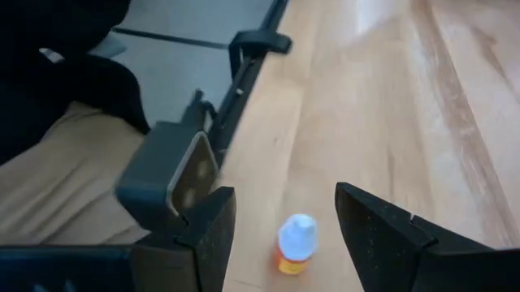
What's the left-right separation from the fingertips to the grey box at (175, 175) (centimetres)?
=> left 4.7
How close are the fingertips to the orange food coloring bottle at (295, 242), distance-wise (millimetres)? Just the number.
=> 22
